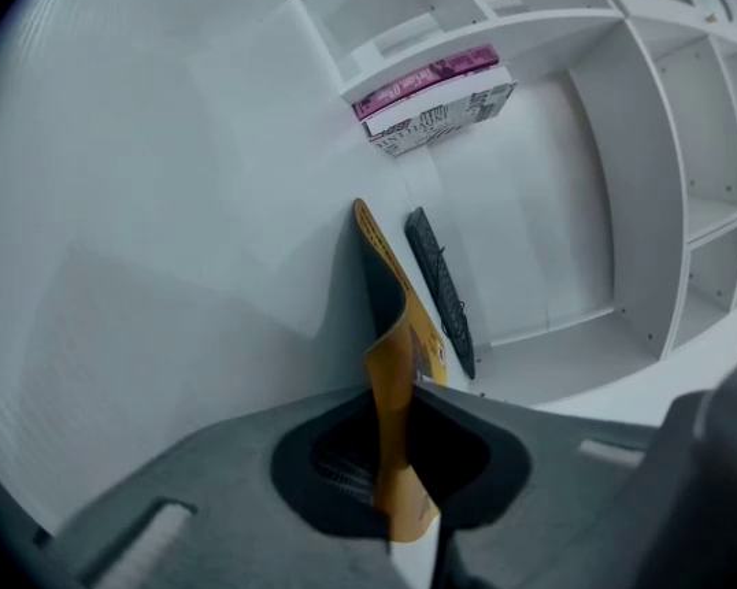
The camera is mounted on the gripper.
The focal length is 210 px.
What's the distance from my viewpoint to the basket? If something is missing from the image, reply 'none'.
none
Can you tell how far the keyboard is from the camera? If something is missing from the image, reply 'none'.
35.5 cm
